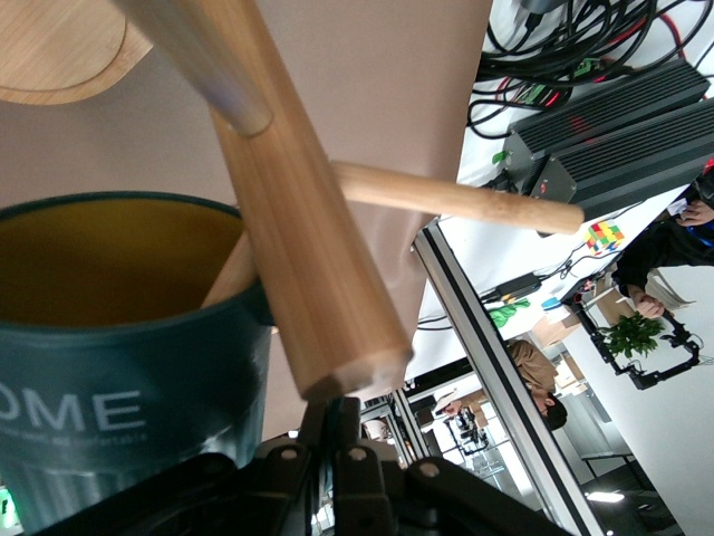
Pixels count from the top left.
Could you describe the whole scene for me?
A gripper is close to a wooden rack with pegs and a dark green container with lettering on it, over a brownish surface. Beyond them is a white surface with tangled black cables, dark ridged boxes and a colorful puzzle cube. The background looks like a workspace with several people, cardboard boxes and a metal frame, and the view is tilted sideways.
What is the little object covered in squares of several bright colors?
It is a puzzle cube, like a Rubik's Cube.
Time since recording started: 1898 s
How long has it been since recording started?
1898 seconds
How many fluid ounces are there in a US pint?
There are 16 US fluid ounces in a US pint.
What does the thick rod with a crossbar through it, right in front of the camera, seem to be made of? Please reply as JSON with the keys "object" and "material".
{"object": "rod with a crossbar", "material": "wood"}
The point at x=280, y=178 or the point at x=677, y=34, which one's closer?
point at x=280, y=178
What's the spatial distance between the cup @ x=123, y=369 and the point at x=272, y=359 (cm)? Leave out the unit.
85.6
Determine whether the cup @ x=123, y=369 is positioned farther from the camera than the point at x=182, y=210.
no
